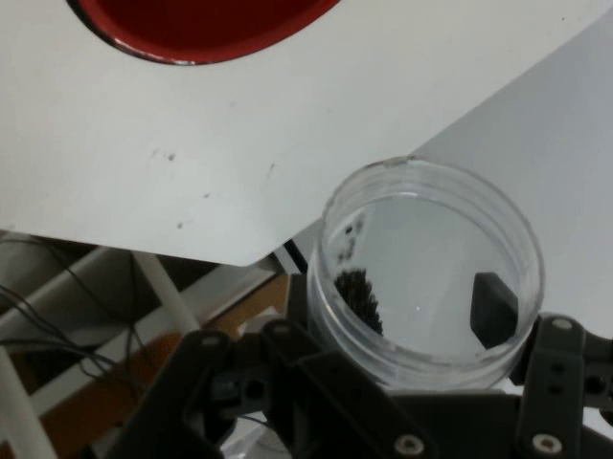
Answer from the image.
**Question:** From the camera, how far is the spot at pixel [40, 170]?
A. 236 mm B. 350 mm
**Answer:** B. 350 mm

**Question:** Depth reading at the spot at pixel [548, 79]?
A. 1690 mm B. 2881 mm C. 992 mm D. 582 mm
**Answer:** C. 992 mm

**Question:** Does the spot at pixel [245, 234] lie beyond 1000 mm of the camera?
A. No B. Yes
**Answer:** A. No

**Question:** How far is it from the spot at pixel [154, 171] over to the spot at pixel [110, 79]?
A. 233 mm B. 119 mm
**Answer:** B. 119 mm

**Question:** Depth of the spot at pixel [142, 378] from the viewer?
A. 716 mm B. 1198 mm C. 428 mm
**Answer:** B. 1198 mm

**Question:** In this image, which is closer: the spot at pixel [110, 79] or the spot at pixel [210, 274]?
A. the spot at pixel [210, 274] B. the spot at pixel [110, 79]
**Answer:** B. the spot at pixel [110, 79]

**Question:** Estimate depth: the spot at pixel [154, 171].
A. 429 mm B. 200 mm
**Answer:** A. 429 mm

